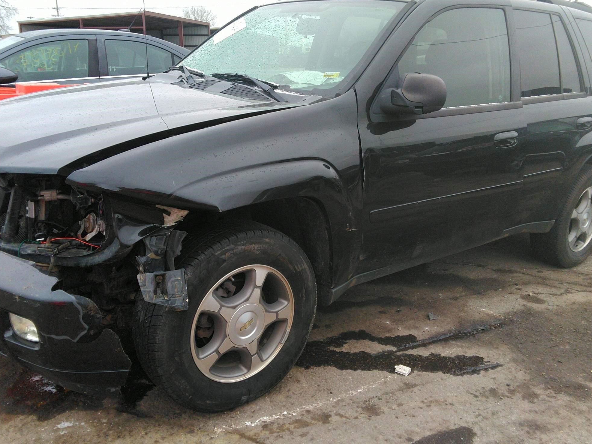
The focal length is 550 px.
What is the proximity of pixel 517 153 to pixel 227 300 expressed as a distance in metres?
2.08

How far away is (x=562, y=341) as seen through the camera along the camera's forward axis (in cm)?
331

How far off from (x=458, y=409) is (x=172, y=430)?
1.30 meters

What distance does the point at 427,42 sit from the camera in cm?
296

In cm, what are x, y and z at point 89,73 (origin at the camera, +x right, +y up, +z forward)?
(-224, 161, 595)

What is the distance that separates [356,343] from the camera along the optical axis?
3.14 meters

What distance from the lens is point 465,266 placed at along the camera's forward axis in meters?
4.44

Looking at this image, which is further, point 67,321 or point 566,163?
point 566,163

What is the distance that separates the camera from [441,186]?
9.84 feet

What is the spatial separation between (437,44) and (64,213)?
2.11 m

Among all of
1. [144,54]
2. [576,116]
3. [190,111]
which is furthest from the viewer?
[144,54]

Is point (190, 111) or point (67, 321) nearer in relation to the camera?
point (67, 321)

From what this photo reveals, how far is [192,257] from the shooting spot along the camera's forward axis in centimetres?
215

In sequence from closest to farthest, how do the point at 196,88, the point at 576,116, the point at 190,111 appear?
the point at 190,111, the point at 196,88, the point at 576,116

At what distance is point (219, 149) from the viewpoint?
7.04 feet

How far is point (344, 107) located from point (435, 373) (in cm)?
144

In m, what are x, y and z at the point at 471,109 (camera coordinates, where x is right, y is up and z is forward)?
(0.99, 0.64, 3.13)

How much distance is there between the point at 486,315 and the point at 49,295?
8.84ft

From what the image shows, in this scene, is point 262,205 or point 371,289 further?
point 371,289

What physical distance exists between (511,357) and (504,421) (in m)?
0.65

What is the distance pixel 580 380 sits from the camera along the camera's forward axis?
2.90 metres

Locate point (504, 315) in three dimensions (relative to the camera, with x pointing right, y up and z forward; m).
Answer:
(1.35, -0.61, 3.61)

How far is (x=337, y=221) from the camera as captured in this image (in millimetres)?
2573
